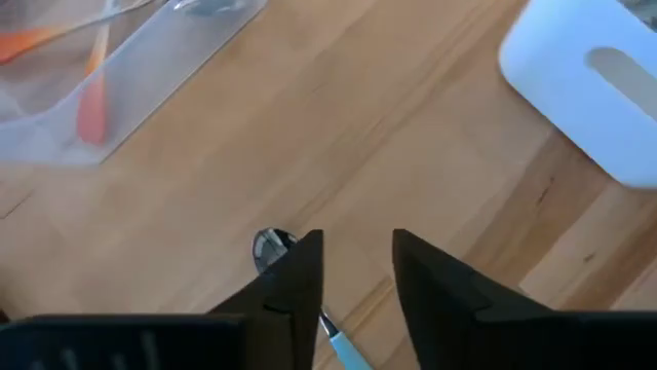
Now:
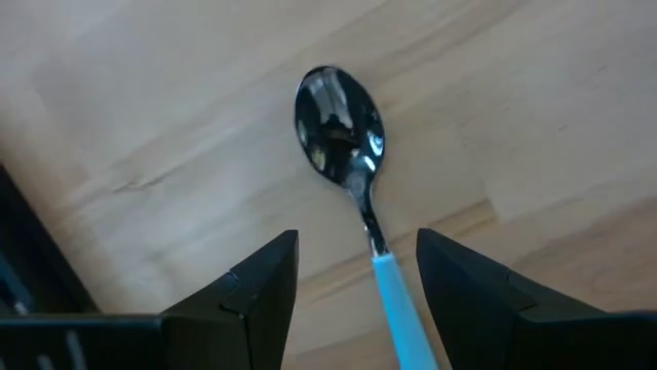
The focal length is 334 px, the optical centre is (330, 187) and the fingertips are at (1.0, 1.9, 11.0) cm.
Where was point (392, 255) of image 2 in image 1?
[343, 333]
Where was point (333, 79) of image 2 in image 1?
[272, 233]
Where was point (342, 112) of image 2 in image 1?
[282, 250]
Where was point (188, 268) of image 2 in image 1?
out of view
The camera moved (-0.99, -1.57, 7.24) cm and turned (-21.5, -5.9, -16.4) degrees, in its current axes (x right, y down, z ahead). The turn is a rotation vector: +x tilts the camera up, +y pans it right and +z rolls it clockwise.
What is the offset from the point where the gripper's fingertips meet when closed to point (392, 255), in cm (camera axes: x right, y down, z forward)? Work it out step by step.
Match in image 1: (343, 333)
Lens distortion: small
Corrected for the turn = (343, 333) rotated by (21.5, 5.9, 16.4) degrees = (354, 204)
Parallax in y = 204 − 255 = -51 px
Pixels from centre = 204 − 187 = 17 px
Depth = (focal length × move down − pixels from centre × move ahead) / parallax = (334 × (-1.57) − 17 × 7.24) / (-51) = (-524.38 − 123.08) / (-51) = -647.46 / (-51) = 12.7 cm
Right of the camera = (x − centre x) × depth / focal length = (392 − 330) × 12.7 / 334 = 2.4 cm
Down from the camera = (y − centre y) × depth / focal length = (255 − 187) × 12.7 / 334 = 2.6 cm
From the fingertips = (right, down, depth) − fingertips = (2.4, 2.6, 12.7) − (1.0, 1.9, 11.0) = (1.4, 0.7, 1.7) cm
If I closed now, would that point be between the fingertips? maybe
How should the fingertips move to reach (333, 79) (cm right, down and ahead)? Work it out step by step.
Match in image 1: (272, 233)
Lens distortion: small
Corrected for the turn = (272, 233) rotated by (21.5, 5.9, 16.4) degrees = (313, 94)
Parallax in x = 313 − 333 = -20 px
Pixels from centre = 313 − 330 = -17 px
Depth = (focal length × move right − pixels from centre × move ahead) / parallax = (334 × (-0.99) − (-17) × 7.24) / (-20) = (-330.66 − (-123.08)) / (-20) = -207.58 / (-20) = 10.4 cm
Right of the camera = (x − centre x) × depth / focal length = (333 − 330) × 10.4 / 334 = 0.1 cm
Down from the camera = (y − centre y) × depth / focal length = (79 − 187) × 10.4 / 334 = -3.4 cm
From the fingertips = (right, down, depth) − fingertips = (0.1, -3.4, 10.4) − (1.0, 1.9, 11.0) = (-0.9, -5.3, -0.6) cm
If I closed now, would that point be between the fingertips? no
